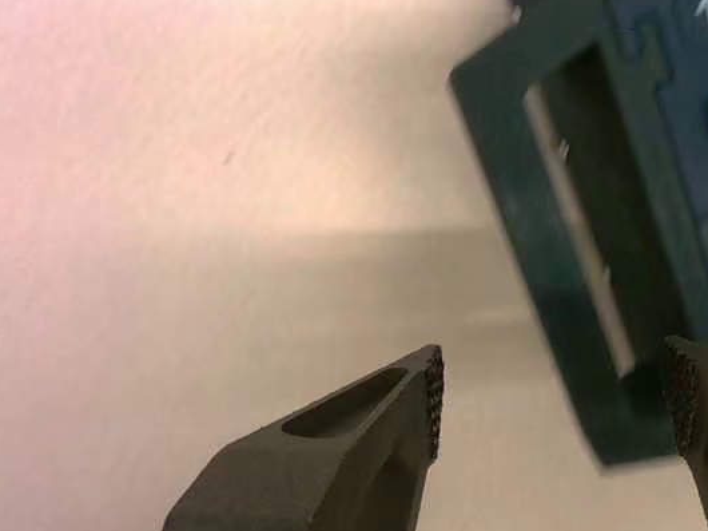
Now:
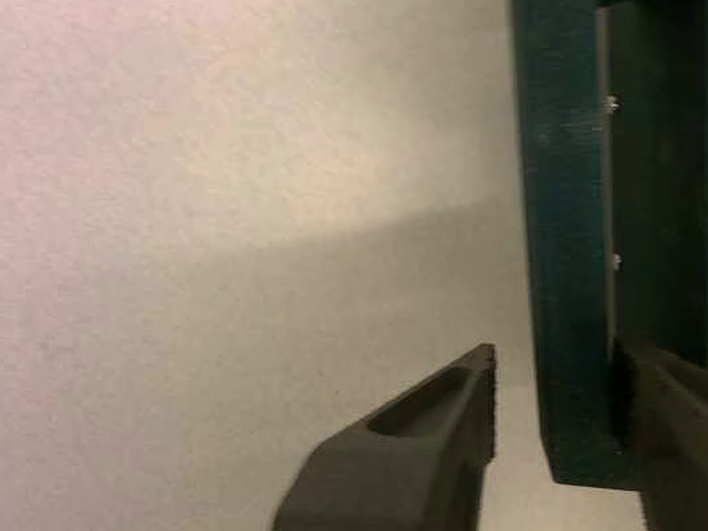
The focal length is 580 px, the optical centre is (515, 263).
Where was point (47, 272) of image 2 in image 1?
[147, 425]
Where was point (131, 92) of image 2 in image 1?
[251, 295]
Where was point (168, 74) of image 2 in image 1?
[284, 284]
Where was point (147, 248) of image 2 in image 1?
[235, 413]
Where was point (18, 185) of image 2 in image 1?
[142, 355]
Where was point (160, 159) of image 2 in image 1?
[263, 346]
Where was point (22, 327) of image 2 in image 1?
[113, 468]
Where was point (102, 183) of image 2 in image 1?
[211, 360]
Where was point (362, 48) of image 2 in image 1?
[436, 280]
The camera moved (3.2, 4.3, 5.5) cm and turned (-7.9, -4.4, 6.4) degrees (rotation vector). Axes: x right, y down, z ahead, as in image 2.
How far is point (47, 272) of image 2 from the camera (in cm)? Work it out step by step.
Match in image 1: (147, 425)
Lens distortion: small
Without the rotation = (147, 425) rotated by (7.9, 4.4, -6.4) degrees = (231, 371)
Shift in x = 231 − 47 = 184 px
Pixels from centre = 231 − 515 = -284 px
Depth = (focal length × move right − pixels from centre × move ahead) ÷ shift = (580 × 3.2 − (-284) × 5.5) ÷ 184 = (1856 − (-1562)) ÷ 184 = 3418 ÷ 184 = 18.6 cm
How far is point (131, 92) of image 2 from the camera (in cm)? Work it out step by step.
Match in image 1: (251, 295)
Lens distortion: small
Without the rotation = (251, 295) rotated by (7.9, 4.4, -6.4) degrees = (304, 241)
Shift in x = 304 − 131 = 173 px
Pixels from centre = 304 − 515 = -211 px
Depth = (focal length × move right − pixels from centre × move ahead) ÷ shift = (580 × 3.2 − (-211) × 5.5) ÷ 173 = (1856 − (-1160.5)) ÷ 173 = 3016.5 ÷ 173 = 17.4 cm
